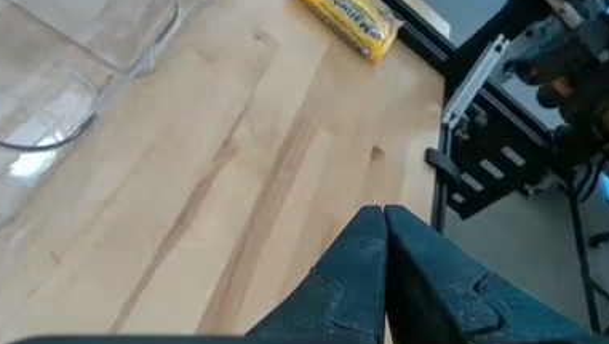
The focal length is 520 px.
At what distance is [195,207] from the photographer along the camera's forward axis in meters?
0.394

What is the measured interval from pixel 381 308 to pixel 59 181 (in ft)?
1.049

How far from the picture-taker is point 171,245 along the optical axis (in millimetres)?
366

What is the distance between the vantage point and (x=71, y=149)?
36.0 centimetres

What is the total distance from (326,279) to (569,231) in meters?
2.880

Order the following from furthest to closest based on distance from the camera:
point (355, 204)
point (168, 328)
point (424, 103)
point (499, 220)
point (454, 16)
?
point (499, 220) → point (454, 16) → point (424, 103) → point (355, 204) → point (168, 328)

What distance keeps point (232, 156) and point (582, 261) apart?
2.524 metres

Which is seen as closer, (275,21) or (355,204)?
(355,204)

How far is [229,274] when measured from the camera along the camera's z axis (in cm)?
37.9

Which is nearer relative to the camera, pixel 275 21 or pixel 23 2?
pixel 23 2

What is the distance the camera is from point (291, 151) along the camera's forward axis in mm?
486

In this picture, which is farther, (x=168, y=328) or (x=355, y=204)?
(x=355, y=204)

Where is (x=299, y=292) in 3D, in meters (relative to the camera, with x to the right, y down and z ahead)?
(0.000, 0.016, 0.070)

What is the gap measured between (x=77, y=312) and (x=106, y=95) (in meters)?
0.167

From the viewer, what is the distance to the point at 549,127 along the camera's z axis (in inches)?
33.43

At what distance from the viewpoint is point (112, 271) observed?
0.333 metres

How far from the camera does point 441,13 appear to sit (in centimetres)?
81.4

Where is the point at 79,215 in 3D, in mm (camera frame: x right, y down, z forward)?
(-142, 27, 339)

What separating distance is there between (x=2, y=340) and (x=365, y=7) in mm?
537

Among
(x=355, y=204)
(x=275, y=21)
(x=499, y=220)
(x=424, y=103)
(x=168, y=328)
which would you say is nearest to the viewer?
(x=168, y=328)

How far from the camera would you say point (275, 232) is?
42.4 centimetres

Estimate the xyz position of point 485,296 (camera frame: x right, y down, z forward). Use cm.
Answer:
(2.3, 1.6, 6.6)

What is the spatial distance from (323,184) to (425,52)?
1.168 ft
